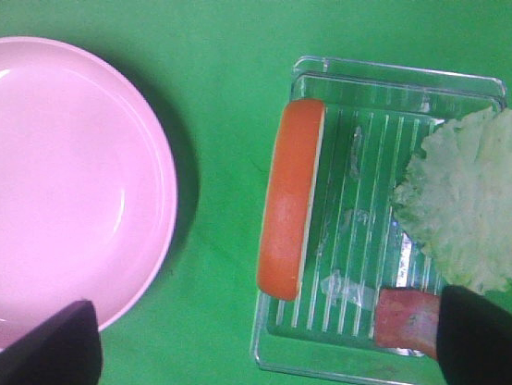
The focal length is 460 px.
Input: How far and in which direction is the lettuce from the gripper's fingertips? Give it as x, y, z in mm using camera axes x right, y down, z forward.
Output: (129, -34, 170)
